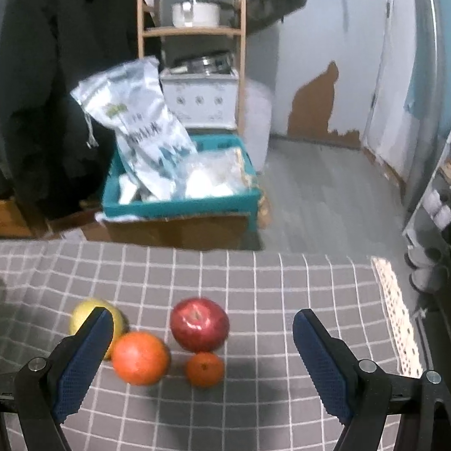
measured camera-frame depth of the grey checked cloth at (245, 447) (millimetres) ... 226
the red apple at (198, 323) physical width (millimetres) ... 70
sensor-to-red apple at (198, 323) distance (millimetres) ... 284
